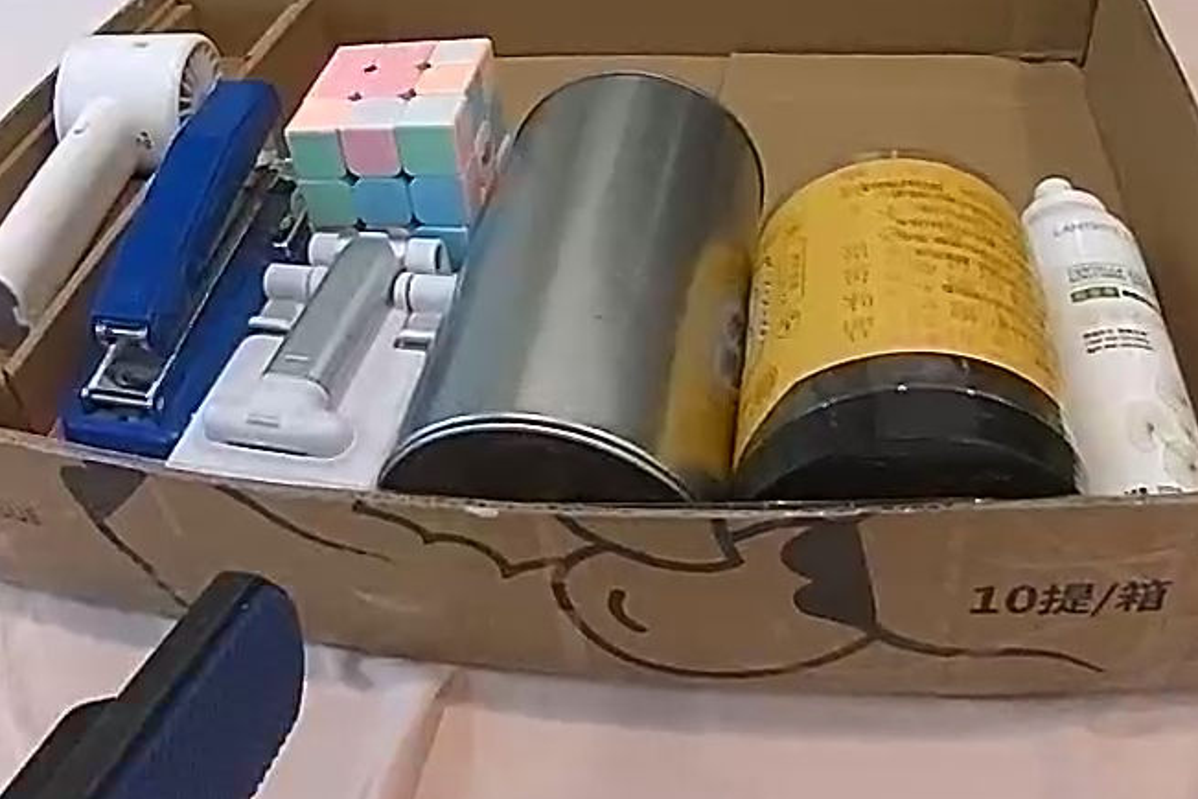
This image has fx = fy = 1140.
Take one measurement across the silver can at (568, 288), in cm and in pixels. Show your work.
True size: about 8.3 cm
Opposite edges: (461, 276), (744, 310)
Size in pixels = sqrt((744 - 461)^2 + (310 - 276)^2) = 285 px
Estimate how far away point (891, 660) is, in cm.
27.2
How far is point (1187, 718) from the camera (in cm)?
28.1
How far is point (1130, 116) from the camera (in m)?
0.463
